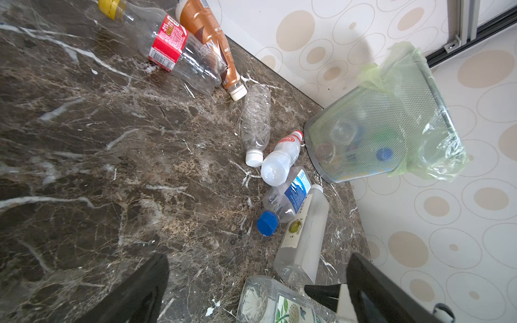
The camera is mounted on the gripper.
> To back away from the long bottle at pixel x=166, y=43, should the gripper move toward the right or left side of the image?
Right.
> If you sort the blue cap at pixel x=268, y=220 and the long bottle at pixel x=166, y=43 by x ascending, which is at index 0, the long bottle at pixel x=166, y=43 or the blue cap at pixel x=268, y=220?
The long bottle.
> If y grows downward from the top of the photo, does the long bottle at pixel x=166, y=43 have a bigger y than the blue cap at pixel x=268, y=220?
No.
